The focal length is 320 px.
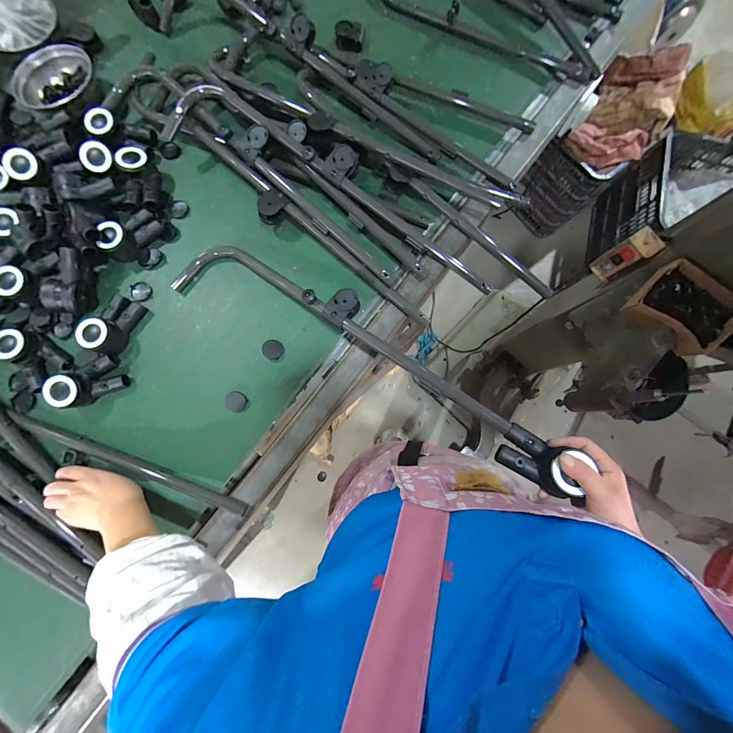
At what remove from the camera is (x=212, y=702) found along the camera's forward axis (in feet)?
0.63

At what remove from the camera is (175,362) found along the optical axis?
55.8cm

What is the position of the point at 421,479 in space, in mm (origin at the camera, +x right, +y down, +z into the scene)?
(51, 105, 297)

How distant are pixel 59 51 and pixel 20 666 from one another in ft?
3.44

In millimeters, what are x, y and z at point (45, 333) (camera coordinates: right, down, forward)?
(-562, -57, 561)

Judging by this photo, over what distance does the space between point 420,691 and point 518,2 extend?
3.755ft

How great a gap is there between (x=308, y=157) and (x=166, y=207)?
0.948ft

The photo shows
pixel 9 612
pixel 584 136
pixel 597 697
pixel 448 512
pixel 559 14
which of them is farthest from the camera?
pixel 584 136

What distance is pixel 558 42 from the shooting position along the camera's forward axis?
2.212ft

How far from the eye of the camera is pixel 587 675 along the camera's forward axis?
16.8 centimetres

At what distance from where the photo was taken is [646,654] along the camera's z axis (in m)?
0.18

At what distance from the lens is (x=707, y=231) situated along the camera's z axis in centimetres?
52.2

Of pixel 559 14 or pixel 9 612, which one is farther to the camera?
pixel 559 14

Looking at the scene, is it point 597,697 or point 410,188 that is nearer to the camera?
point 597,697

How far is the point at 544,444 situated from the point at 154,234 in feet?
2.35

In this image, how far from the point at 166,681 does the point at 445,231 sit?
0.67 metres

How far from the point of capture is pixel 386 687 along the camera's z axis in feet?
0.52

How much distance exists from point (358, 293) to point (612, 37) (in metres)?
0.77

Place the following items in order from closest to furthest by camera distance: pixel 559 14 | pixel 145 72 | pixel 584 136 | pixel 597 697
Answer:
pixel 597 697 → pixel 145 72 → pixel 559 14 → pixel 584 136

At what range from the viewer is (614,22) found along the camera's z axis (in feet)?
2.21

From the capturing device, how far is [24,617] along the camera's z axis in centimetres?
51.1

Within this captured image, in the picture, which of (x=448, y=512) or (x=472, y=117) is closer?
(x=448, y=512)

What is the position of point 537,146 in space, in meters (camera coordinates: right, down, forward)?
(0.334, -0.430, 0.628)
